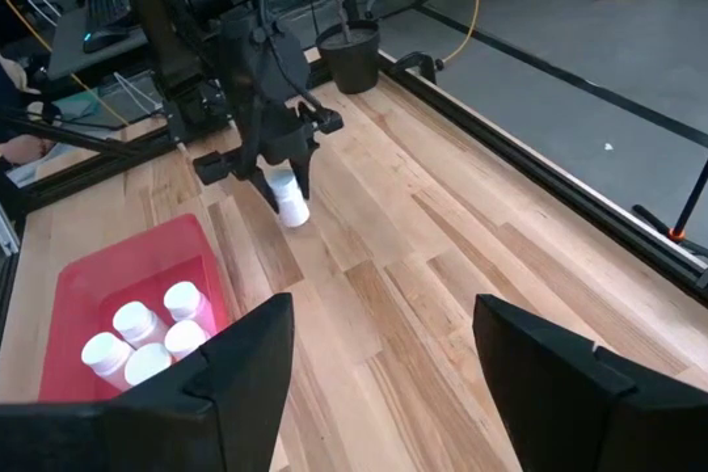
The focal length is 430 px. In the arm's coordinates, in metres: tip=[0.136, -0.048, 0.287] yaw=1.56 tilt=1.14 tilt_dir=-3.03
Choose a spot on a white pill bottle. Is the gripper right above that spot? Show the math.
White pill bottle: at (291, 202)
Spot straight below the gripper: below the image
Error right in the image ≈ -0.151 m
Error up in the image ≈ 0.340 m
Image right, in the arm's axes = (cos(yaw), sin(yaw)) = (cos(1.56), sin(1.56)) = (0.011, 1.000)
Image up, in the arm's axes = (-sin(yaw), cos(yaw)) = (-1.000, 0.011)
Move = error right × image right + error up × image up = -0.151 × (0.011, 1.000) + 0.340 × (-1.000, 0.011) = (-0.342, -0.147) m
New position = tip + move = (0.136, -0.048) + (-0.342, -0.147) = (-0.206, -0.195) m
Length of the move = √((-0.342)² + (-0.147)²) = 0.372 m
Lined up (within 0.02 m)? 0.372 ≥ 0.02, so no
